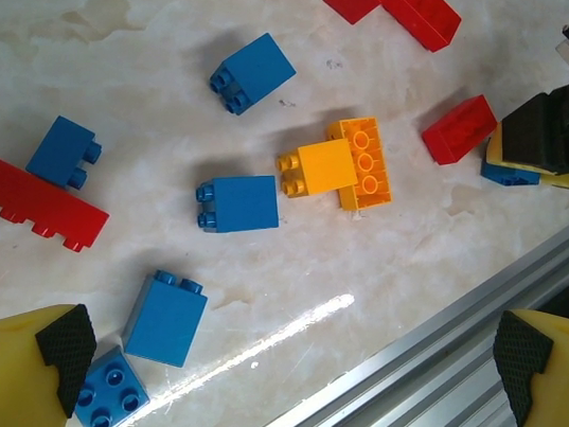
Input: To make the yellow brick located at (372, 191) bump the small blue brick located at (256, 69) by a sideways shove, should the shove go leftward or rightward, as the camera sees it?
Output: leftward
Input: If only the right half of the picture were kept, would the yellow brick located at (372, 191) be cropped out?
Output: no
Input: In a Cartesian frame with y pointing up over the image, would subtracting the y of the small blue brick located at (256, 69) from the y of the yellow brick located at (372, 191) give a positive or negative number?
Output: negative
